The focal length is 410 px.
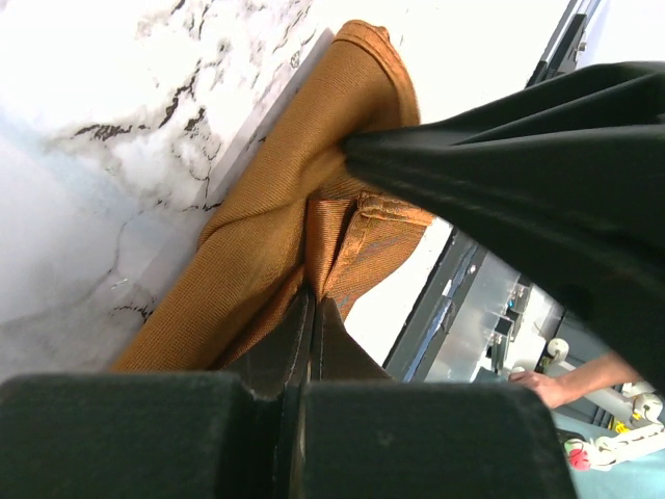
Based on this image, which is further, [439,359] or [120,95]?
[439,359]

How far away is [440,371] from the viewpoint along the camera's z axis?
465 millimetres

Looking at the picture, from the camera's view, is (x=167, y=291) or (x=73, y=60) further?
(x=167, y=291)

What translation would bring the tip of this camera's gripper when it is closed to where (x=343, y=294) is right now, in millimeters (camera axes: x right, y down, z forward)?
(9, -3, 6)

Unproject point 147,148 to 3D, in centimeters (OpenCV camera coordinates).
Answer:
(-4.1, -2.3, 8.7)

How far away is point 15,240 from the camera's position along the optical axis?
0.073m

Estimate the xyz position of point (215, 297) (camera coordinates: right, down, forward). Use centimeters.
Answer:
(-3.3, 1.2, 11.1)

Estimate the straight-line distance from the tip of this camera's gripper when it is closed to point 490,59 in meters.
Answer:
0.196

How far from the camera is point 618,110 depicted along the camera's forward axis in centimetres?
9.6

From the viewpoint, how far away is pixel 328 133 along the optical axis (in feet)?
0.387

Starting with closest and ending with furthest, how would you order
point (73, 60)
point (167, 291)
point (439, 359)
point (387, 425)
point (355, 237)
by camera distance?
point (387, 425) → point (73, 60) → point (167, 291) → point (355, 237) → point (439, 359)

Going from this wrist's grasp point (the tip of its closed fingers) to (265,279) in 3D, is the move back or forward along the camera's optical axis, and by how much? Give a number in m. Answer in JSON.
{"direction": "back", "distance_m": 0.024}

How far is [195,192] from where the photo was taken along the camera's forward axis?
10.2 cm

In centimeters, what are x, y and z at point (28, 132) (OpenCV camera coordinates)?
(-5.3, -2.1, 6.9)

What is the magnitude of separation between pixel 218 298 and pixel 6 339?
4.6 centimetres

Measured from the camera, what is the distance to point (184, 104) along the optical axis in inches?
3.58

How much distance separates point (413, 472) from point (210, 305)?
0.296 feet

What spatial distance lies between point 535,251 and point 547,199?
0.012 meters

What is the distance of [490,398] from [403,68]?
0.397 ft

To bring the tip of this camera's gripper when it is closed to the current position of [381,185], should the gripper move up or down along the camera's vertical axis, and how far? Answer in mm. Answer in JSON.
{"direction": "up", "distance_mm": 39}

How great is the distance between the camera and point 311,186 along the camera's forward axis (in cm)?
12.7

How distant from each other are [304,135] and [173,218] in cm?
4.2

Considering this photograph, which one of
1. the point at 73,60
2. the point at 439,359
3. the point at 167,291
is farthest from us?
the point at 439,359

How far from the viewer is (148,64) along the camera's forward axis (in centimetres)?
8.1

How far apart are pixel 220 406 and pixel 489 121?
115mm

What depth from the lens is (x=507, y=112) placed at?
0.392ft

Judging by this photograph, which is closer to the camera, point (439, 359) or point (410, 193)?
point (410, 193)
